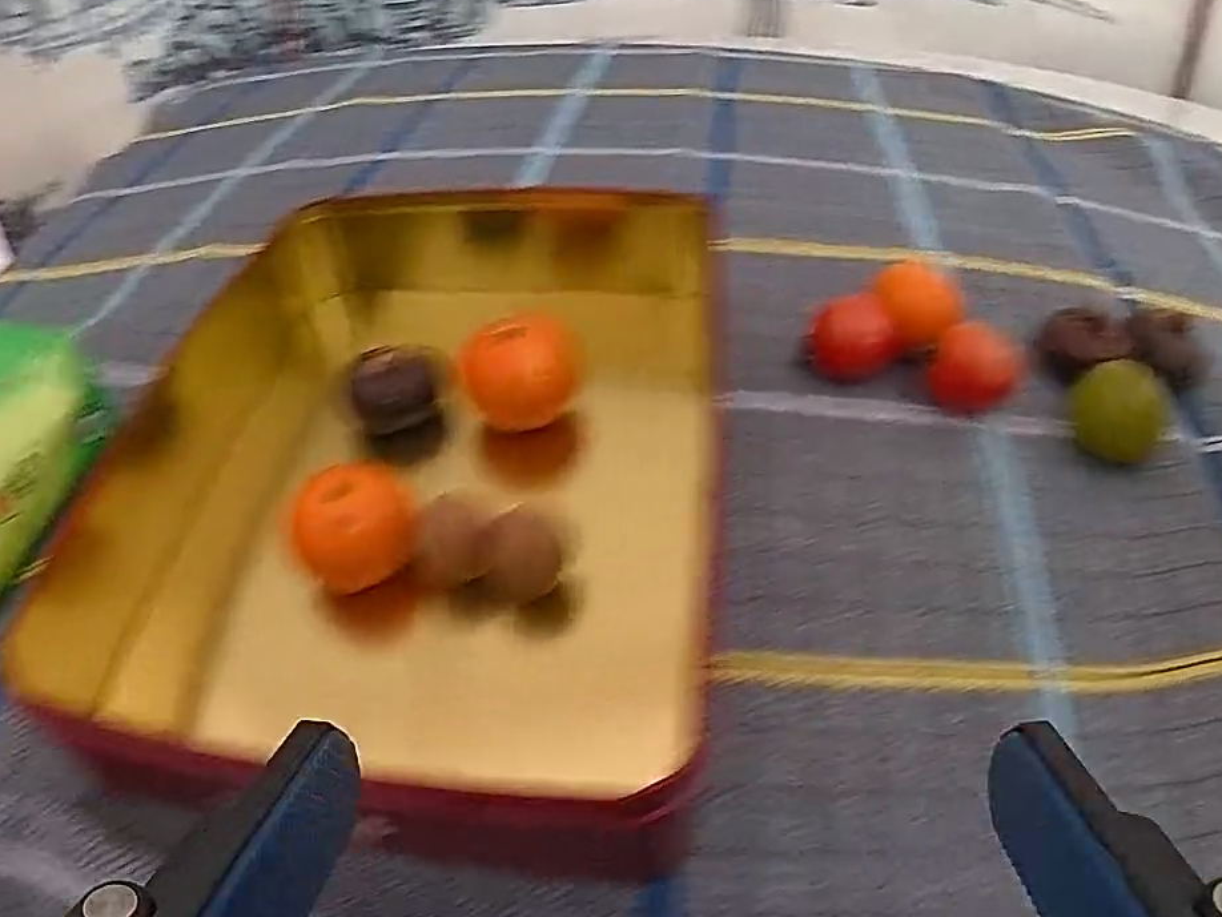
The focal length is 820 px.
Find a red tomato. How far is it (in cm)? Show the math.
Location: (853, 338)
Edge pixels: (805, 352), (894, 325)
Apparent span = √((894 - 805)² + (352 - 325)²) = 93 px
True span ≈ 3.4 cm
Depth = focal length × true span / apparent span = 820 × 3.4 / 93 = 30.0 cm
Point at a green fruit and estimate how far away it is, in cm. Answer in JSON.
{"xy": [1120, 405], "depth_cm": 25.8}
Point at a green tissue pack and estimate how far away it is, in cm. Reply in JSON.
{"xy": [11, 458], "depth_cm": 21.6}
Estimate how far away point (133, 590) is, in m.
0.214
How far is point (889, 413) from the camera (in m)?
0.290
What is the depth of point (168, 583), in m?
0.228
